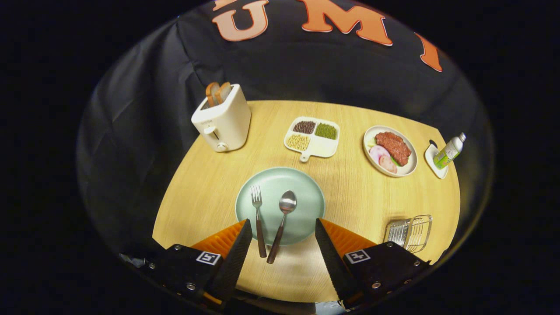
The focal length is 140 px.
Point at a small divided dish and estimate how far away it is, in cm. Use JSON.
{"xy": [321, 147], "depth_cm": 41.7}
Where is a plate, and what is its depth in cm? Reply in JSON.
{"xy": [277, 180], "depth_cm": 37.0}
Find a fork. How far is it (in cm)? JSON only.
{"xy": [255, 188], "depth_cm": 35.6}
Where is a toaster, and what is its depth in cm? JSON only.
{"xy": [220, 120], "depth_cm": 33.2}
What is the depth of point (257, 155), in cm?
43.7
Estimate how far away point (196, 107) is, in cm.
74.2
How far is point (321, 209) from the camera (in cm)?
29.7
